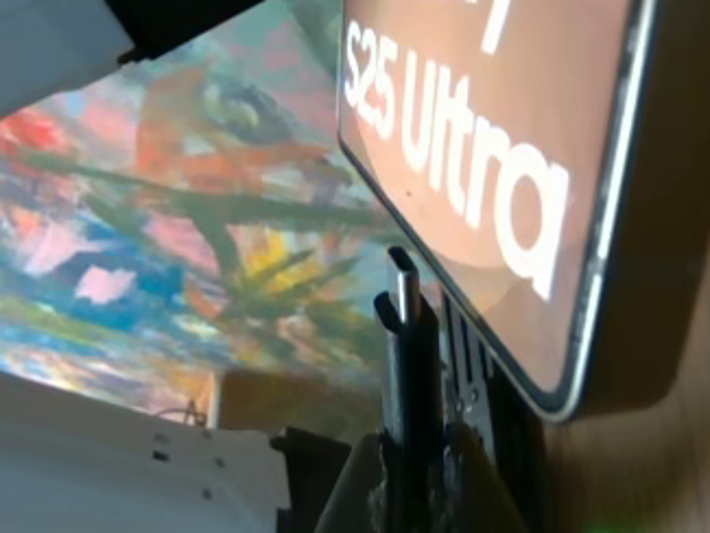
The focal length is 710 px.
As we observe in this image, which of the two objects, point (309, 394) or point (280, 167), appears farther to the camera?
point (309, 394)

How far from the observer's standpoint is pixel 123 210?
3.575 feet

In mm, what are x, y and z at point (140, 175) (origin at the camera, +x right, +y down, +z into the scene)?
(-303, -130, 1021)

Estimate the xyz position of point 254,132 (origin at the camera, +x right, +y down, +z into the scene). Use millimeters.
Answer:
(-132, -179, 941)

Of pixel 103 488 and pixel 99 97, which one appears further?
pixel 99 97

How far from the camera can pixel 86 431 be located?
0.334 metres

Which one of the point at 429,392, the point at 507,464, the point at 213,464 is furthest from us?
the point at 507,464

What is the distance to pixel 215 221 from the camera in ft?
3.694

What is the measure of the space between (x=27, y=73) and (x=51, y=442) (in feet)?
0.622

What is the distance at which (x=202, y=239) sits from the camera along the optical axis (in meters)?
1.169

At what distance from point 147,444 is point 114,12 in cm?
22.1

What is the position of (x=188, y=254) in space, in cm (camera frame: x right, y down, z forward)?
(-27.6, -2.2, 120.8)

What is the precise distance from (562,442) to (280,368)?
1.251 meters

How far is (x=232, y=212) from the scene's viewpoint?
110.3 cm

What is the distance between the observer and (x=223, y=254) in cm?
121.2

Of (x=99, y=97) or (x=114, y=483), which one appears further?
(x=99, y=97)

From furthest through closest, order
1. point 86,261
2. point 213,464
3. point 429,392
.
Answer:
point 86,261, point 213,464, point 429,392

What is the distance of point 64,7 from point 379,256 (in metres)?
1.042

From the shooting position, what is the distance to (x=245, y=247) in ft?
3.914

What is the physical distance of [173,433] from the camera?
1.158 feet

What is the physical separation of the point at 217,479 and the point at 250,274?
927 millimetres

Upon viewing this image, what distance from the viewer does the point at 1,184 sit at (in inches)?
40.57

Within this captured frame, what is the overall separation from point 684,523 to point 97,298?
1.188 m
